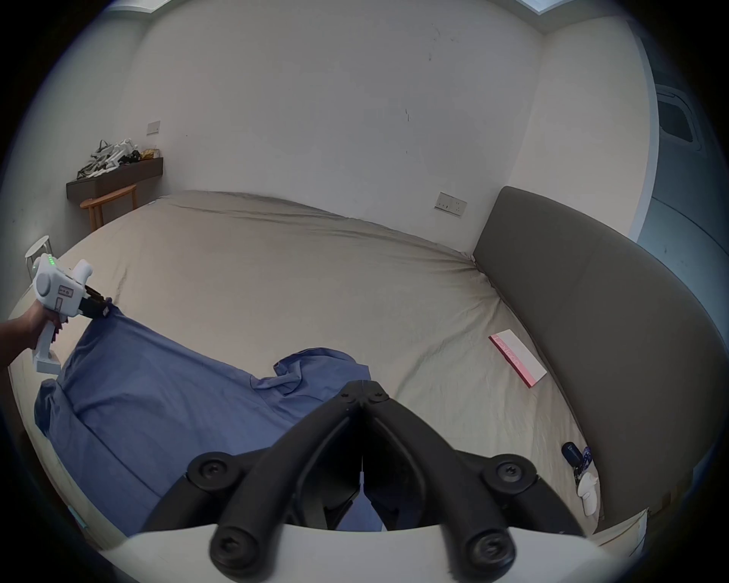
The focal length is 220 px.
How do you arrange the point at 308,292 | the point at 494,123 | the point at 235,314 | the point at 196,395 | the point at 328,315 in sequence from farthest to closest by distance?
the point at 494,123 → the point at 308,292 → the point at 328,315 → the point at 235,314 → the point at 196,395

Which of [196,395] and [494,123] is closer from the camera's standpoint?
[196,395]

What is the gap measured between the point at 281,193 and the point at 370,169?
0.526 m

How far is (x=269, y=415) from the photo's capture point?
0.893ft

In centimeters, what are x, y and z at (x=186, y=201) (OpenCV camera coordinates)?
(-100.0, -51.0, 87.0)

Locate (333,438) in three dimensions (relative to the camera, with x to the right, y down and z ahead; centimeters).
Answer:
(-1.1, 5.3, 6.6)

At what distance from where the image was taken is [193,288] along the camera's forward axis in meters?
0.429

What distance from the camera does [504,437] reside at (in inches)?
12.65

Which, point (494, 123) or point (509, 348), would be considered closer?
point (509, 348)

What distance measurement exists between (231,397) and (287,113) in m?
1.282

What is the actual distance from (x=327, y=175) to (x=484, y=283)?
3.251 feet

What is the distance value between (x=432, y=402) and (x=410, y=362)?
10.0 cm

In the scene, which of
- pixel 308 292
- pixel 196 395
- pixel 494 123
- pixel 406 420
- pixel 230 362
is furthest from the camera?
pixel 494 123

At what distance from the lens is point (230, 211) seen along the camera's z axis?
85.9 centimetres

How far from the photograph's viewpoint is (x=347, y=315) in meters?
0.516

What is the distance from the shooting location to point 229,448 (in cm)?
20.9

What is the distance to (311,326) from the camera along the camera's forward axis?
45.7 cm

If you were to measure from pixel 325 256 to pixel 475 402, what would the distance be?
62.3cm

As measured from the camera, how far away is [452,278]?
2.887ft

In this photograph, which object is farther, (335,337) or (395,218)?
(395,218)

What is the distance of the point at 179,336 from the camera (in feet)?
1.045

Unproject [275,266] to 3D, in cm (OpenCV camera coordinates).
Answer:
(-26.6, -7.5, 60.2)

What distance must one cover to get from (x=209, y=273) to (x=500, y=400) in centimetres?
81.4
